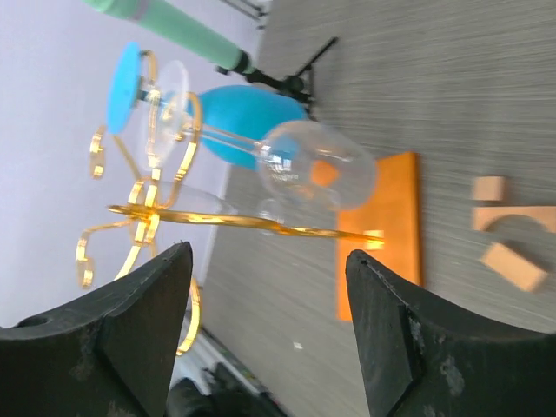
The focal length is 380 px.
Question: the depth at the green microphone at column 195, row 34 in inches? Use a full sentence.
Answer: Relative to the camera, the green microphone at column 195, row 34 sits at a depth of 16.1 in.

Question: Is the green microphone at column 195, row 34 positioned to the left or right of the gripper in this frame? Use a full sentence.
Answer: With respect to the fingers, the green microphone at column 195, row 34 is located on the left.

